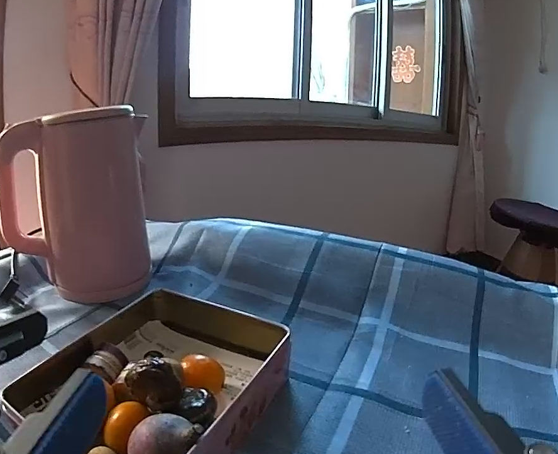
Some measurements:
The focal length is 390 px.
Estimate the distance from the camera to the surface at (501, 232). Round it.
approx. 228 centimeters
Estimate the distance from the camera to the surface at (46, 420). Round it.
approx. 7 centimeters
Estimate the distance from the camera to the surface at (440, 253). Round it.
approx. 249 centimeters
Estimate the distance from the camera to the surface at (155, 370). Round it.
approx. 24 centimeters
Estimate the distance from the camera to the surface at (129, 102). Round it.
approx. 100 centimeters
